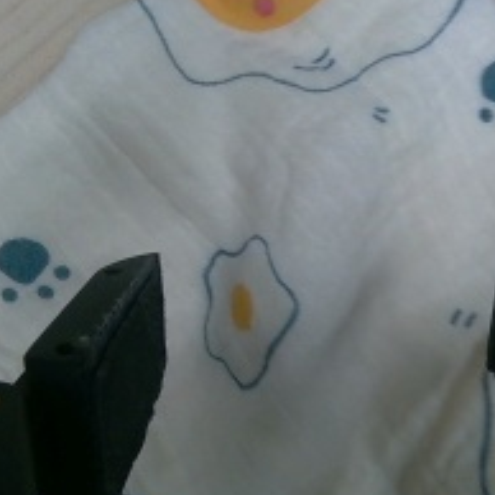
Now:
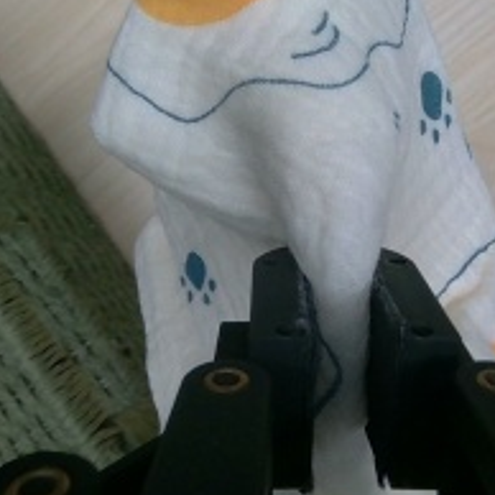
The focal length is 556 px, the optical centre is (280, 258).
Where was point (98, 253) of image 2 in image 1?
out of view
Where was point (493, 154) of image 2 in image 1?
[270, 281]
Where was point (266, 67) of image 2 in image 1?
moved
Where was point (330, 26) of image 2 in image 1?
moved
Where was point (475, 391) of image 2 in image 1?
on the gripper
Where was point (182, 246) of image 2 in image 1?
moved
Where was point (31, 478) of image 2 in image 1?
on the gripper
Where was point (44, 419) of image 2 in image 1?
out of view
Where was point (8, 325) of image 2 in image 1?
out of view
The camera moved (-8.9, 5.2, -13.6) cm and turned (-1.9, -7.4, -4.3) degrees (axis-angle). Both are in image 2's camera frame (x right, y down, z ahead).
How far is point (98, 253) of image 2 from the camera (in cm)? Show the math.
Same point in image 1: out of view, so can't triangulate
Depth by eye ~ 26.1 cm
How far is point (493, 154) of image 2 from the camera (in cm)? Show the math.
Same point in image 1: (270, 281)
Lens distortion: small
With the camera's turn undone = (270, 281) rotated by (1.9, 7.4, 4.3) degrees = (341, 265)
Parallax in x = 341 - 493 = -152 px
Pixels from centre = 341 - 280 = 61 px
Depth = (focal length * move right - pixels from centre * move ahead) / parallax = (556 * (-8.9) - 61 * (-13.6)) / (-152) = (-4948.4 - (-829.6)) / (-152) = -4118.8 / (-152) = 27.1 cm
